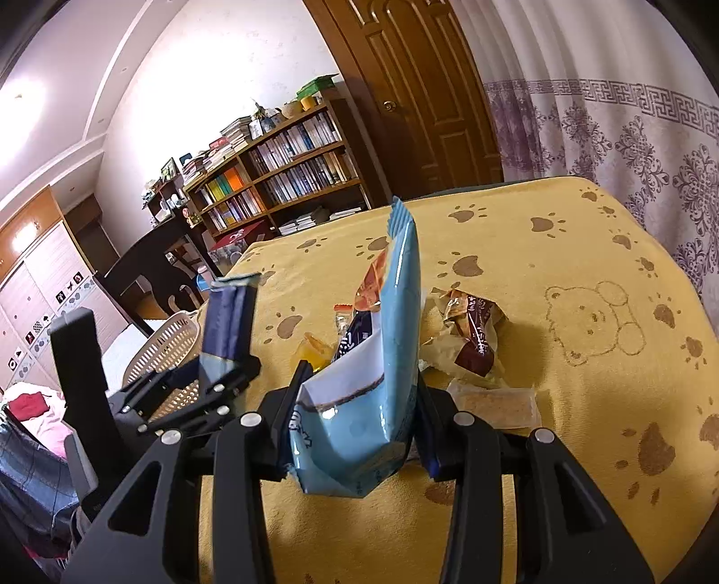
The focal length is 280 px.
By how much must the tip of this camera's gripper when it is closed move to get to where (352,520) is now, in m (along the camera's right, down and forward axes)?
(-0.005, 0.130, 0.026)

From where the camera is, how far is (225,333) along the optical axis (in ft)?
0.653

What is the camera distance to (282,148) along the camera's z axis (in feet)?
5.323

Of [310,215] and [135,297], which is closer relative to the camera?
[310,215]

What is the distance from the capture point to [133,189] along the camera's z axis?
269.0 cm

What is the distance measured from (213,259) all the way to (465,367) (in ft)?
7.524

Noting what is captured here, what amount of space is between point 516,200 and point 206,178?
7.652 ft

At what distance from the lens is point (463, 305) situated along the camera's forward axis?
0.208 m

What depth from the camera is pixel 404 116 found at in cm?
140.8

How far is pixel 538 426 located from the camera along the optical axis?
0.473ft

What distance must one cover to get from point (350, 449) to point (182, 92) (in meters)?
2.912

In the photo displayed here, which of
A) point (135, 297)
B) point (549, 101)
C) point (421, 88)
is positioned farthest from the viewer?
point (135, 297)

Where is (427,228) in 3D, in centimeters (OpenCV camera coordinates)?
(11.2, -10.8, 42.3)

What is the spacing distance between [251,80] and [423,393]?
225.3 cm

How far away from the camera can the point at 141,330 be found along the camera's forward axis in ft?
2.246

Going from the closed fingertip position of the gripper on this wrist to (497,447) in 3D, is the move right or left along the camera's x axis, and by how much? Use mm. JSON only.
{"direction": "right", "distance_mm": 38}

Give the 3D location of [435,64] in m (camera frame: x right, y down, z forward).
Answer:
(0.443, -1.322, 1.114)

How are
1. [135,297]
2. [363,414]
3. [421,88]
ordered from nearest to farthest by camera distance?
[363,414] < [421,88] < [135,297]

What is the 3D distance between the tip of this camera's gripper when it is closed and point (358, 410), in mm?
49

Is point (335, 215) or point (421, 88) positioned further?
point (335, 215)

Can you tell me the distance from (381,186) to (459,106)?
2.453ft

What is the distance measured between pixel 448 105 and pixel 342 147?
0.696 m

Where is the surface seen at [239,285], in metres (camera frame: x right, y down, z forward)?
(-0.092, -0.008, 0.202)

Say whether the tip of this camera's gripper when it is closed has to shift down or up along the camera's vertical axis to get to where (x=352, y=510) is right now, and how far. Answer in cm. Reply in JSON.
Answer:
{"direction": "down", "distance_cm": 12.4}

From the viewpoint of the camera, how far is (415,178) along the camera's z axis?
166.3 cm

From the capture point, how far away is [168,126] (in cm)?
189.5
